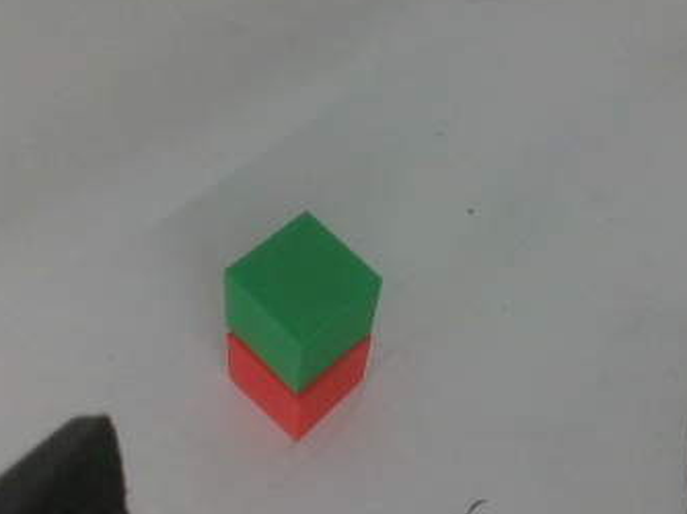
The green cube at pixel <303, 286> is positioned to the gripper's left.
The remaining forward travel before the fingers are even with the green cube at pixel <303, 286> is 26.3 cm.
